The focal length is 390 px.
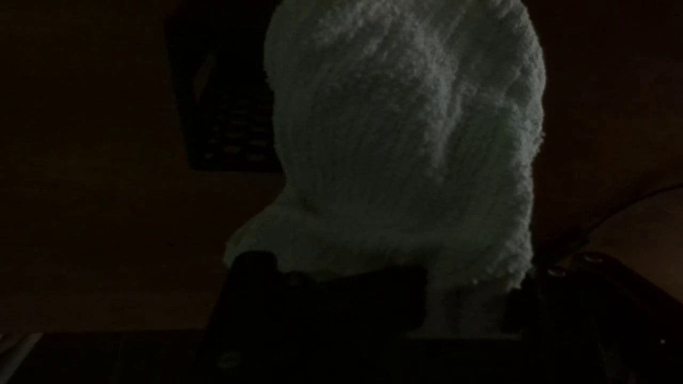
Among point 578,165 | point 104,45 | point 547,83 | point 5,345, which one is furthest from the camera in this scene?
point 5,345

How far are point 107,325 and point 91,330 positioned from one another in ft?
0.076

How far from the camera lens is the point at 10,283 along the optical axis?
17.16 inches

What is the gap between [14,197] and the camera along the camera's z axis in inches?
14.58

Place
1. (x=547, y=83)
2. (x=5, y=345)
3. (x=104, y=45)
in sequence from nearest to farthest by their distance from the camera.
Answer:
(x=104, y=45)
(x=547, y=83)
(x=5, y=345)

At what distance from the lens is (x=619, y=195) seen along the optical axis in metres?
0.443

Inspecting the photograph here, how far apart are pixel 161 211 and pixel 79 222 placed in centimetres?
8.2

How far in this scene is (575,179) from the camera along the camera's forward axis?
424mm

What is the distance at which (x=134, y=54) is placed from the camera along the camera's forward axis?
0.305 meters

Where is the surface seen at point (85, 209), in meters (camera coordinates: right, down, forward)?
(-0.254, 0.015, 0.386)

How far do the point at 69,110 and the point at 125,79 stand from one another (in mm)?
58

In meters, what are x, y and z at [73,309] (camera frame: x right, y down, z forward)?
(-0.323, 0.139, 0.470)

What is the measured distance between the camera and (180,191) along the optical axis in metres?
0.385

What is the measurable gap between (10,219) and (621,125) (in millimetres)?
609

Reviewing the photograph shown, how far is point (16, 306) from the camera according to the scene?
458 millimetres

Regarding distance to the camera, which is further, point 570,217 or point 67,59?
point 570,217

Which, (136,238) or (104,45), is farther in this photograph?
(136,238)

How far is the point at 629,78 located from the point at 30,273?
2.098ft

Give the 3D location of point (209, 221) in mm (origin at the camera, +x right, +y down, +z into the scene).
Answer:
(-140, 28, 410)

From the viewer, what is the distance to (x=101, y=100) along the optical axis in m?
0.323

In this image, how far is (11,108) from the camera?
320 millimetres

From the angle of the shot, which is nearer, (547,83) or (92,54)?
(92,54)

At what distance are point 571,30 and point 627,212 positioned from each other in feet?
0.808
